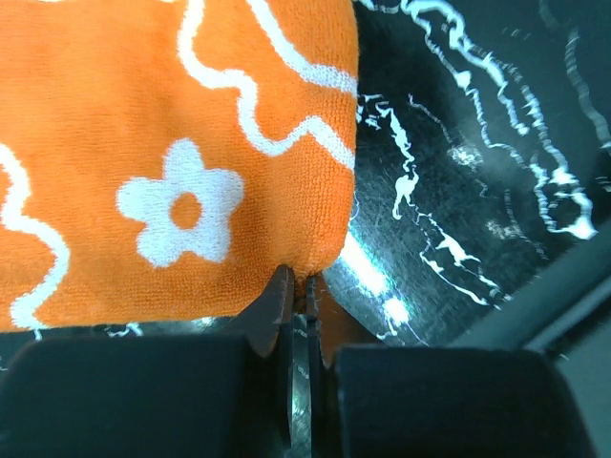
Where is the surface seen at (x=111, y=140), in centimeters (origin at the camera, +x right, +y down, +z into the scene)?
(-7.8, -3.7, 14.8)

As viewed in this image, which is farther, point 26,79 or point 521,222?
point 521,222

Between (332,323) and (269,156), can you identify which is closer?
(332,323)

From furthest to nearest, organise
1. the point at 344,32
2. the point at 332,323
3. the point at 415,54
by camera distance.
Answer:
the point at 415,54, the point at 344,32, the point at 332,323

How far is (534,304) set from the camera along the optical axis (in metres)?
0.188

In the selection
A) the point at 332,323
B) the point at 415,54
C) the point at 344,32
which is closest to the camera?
the point at 332,323

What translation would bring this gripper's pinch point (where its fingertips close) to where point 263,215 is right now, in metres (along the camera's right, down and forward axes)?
(-0.016, -0.026, 0.002)

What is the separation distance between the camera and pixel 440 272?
181mm

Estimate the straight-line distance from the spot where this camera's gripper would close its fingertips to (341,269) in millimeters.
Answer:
32

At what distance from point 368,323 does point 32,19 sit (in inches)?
6.68

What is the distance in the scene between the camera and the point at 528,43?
0.174 meters

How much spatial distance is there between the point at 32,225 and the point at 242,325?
4.44 inches

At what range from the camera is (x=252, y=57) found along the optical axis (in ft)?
0.488

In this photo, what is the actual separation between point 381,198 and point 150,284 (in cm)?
10.8

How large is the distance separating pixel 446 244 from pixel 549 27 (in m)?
0.114

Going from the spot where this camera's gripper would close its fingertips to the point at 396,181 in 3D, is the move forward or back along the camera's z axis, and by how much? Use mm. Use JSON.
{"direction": "forward", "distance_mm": 25}

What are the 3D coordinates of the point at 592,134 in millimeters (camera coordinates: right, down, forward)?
(141, -49, 182)

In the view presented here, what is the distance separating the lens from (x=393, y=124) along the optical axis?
171mm

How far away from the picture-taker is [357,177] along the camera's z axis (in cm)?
17.2

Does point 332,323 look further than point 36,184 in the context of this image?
No

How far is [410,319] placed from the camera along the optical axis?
18.1cm

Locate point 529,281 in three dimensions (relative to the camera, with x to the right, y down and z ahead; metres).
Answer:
(0.112, 0.024, 0.186)

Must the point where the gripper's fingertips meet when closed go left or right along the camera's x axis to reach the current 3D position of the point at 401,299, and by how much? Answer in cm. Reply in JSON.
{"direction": "right", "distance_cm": 4.8}

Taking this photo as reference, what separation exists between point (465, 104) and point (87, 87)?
16.4 centimetres

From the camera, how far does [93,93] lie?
14.7 cm

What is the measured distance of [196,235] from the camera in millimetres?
153

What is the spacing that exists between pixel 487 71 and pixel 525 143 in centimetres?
3.9
